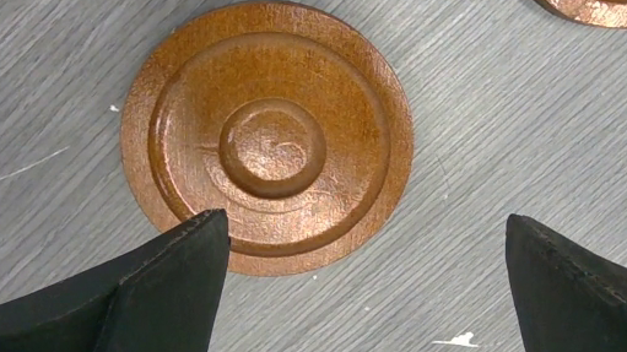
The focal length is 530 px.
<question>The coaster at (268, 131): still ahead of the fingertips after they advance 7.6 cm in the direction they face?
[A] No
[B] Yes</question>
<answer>A</answer>
